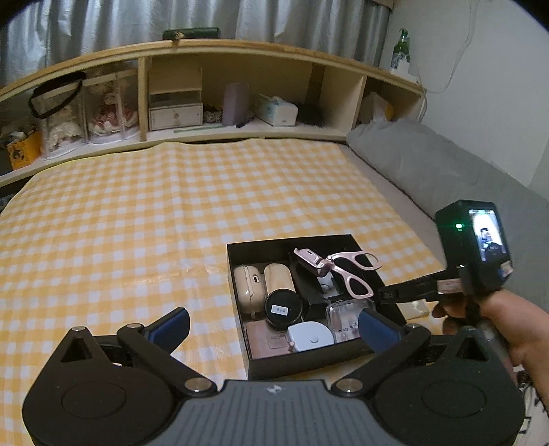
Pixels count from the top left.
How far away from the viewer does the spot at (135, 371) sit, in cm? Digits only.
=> 6
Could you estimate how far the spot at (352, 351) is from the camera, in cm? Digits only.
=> 28
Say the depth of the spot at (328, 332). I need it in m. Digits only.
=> 0.30
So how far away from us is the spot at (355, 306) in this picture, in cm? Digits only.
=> 33
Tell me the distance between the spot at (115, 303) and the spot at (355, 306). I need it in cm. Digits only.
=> 34
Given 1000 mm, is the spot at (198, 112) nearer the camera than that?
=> Yes
